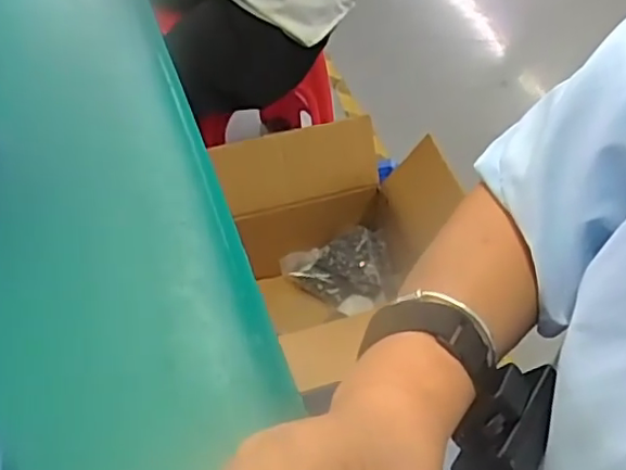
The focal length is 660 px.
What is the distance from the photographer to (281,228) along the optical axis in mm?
1212

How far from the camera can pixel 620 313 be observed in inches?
10.25

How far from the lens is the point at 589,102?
29.8 cm

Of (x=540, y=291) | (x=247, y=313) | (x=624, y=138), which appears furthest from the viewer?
(x=247, y=313)

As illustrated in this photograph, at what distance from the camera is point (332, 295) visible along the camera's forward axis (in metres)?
1.240

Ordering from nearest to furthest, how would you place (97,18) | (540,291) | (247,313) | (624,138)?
(624,138), (540,291), (247,313), (97,18)

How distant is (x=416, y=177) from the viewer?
115.7 cm

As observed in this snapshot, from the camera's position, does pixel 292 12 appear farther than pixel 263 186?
No

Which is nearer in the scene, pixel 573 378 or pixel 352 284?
pixel 573 378

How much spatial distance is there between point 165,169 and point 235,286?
0.395 feet

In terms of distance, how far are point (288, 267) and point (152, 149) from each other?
0.794m

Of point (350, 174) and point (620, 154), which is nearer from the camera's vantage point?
point (620, 154)

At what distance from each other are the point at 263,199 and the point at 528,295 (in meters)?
0.853

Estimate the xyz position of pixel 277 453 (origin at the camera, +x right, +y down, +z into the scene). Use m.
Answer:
(-0.011, 0.066, 0.196)

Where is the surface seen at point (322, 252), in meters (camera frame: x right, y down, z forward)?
(0.019, 0.034, 1.249)

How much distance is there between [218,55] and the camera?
39.64 inches

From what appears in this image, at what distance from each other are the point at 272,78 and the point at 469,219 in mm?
755

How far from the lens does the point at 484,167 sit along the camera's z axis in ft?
1.223

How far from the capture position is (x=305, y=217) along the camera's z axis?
121.2 centimetres

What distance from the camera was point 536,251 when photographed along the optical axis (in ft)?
1.063

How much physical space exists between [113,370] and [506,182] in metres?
0.230

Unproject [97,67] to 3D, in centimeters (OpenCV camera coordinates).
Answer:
(-17.5, -13.5, 55.2)

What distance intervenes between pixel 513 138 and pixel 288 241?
89.3 cm
